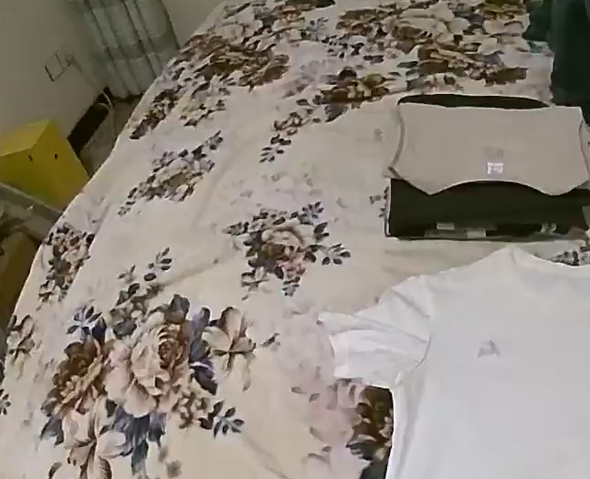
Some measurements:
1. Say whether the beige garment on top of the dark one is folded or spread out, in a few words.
Folded
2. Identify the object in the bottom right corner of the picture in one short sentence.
It is a white short-sleeved T-shirt.
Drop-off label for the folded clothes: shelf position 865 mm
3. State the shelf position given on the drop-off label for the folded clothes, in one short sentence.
The shelf position is 865 mm.
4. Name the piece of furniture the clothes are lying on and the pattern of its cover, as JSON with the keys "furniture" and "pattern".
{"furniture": "bed", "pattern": "floral"}
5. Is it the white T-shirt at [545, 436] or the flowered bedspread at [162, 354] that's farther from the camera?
The flowered bedspread.
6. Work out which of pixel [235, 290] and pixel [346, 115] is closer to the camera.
Pixel [235, 290].
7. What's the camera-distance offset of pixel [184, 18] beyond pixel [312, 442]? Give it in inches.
58.5 inches.
